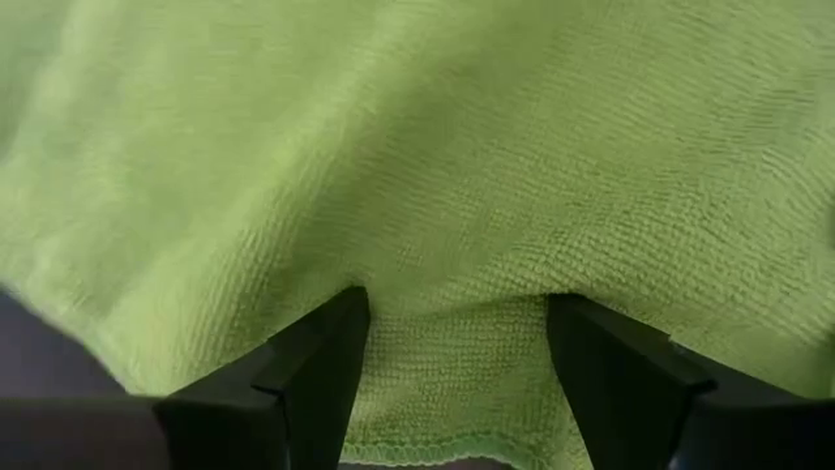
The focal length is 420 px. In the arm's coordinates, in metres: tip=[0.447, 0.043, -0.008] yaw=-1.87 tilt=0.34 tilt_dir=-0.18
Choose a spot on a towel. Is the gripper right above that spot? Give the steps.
Towel: pixel (471, 156)
Where the gripper would land: (460, 312)
Gap right in the picture ≈ 0.002 m
Gap up in the picture ≈ 0.039 m
Picture right, in the arm's axes = (cos(yaw), sin(yaw)) = (cos(-1.87), sin(-1.87)) = (-0.295, -0.956)
Picture up, in the arm's axes = (-sin(yaw), cos(yaw)) = (0.956, -0.295)
Move = gap right · picture right + gap up · picture up = 0.002 · (-0.295, -0.956) + 0.039 · (0.956, -0.295) = (0.037, -0.013) m
Goal = tip + move = (0.447, 0.043) + (0.037, -0.013) = (0.484, 0.030) m
Distance to move = √(0.037² + (-0.013)²) = 0.039 m
Lined up (within 0.02 m)? 0.039 ≥ 0.02, so no
